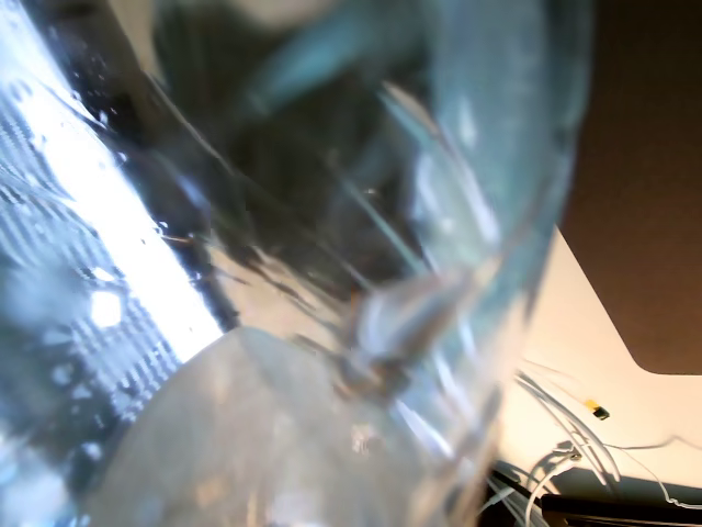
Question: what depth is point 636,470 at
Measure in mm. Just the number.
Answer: 261

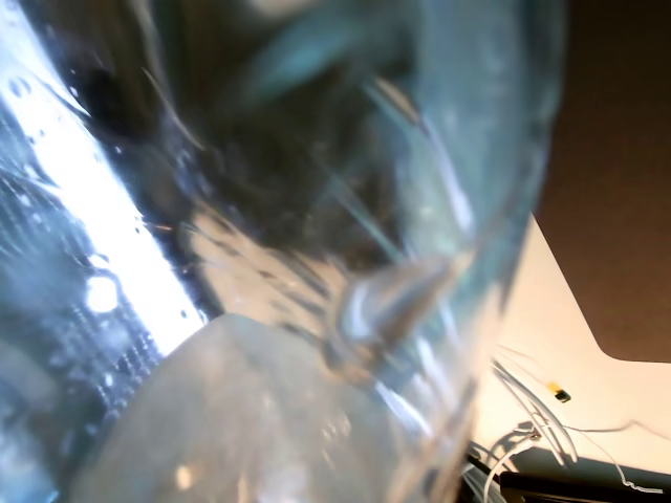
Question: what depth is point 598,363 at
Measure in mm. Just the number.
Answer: 219

